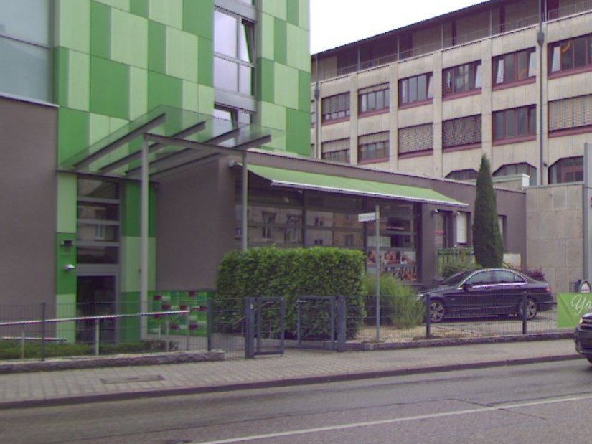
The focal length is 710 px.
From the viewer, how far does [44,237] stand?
1734cm

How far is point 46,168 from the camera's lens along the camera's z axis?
57.1 ft

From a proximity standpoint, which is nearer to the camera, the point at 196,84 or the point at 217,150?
the point at 217,150

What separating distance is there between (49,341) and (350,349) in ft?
18.7

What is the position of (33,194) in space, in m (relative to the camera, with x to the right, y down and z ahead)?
(-5.59, -0.56, 17.20)

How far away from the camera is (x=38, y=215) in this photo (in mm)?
17270

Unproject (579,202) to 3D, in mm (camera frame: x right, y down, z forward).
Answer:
(10301, -711, 24462)

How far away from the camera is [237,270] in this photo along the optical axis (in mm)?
16682

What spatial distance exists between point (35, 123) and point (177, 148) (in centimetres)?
302

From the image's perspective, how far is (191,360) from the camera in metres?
12.1

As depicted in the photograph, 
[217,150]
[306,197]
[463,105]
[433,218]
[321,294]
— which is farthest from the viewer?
[463,105]

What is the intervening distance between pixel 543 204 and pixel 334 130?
25.0 metres

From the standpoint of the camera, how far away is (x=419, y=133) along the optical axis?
43.2 meters

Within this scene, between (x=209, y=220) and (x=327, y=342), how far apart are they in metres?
5.52

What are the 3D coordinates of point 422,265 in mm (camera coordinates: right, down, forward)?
(4068, 1335, 22540)

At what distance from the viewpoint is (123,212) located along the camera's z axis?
1870cm

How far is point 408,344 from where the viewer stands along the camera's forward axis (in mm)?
13636

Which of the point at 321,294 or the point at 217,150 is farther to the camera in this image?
the point at 217,150

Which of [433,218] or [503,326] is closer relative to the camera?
[503,326]

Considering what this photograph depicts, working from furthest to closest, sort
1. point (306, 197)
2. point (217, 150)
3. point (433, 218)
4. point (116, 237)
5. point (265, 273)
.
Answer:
point (433, 218), point (306, 197), point (116, 237), point (217, 150), point (265, 273)

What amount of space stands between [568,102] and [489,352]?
27023 millimetres

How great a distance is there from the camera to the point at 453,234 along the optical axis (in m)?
23.8

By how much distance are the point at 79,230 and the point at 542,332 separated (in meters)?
11.2
